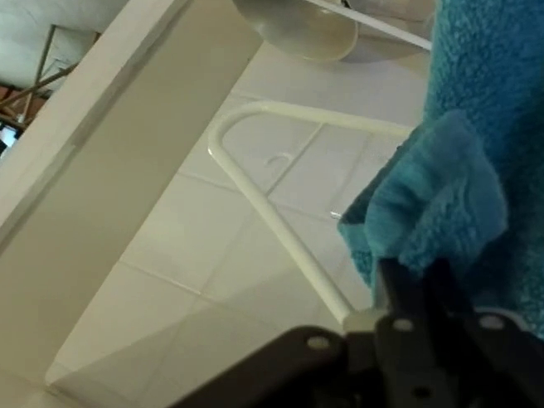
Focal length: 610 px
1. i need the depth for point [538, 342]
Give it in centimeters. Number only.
11.9
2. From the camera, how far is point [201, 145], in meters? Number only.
0.675
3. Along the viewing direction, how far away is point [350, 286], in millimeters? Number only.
524
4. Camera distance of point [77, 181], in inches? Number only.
28.0
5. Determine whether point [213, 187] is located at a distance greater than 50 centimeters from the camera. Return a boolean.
true
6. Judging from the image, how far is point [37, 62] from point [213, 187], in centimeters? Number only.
406.3
